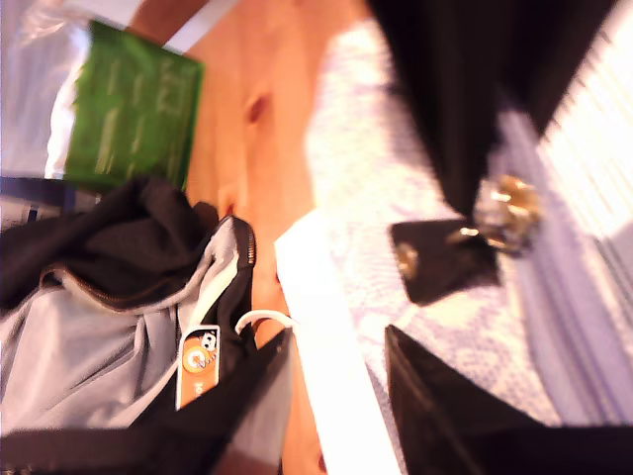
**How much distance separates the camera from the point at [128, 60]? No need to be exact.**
Roughly 47 centimetres

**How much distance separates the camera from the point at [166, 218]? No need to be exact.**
Roughly 42 centimetres

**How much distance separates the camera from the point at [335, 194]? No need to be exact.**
Roughly 37 centimetres

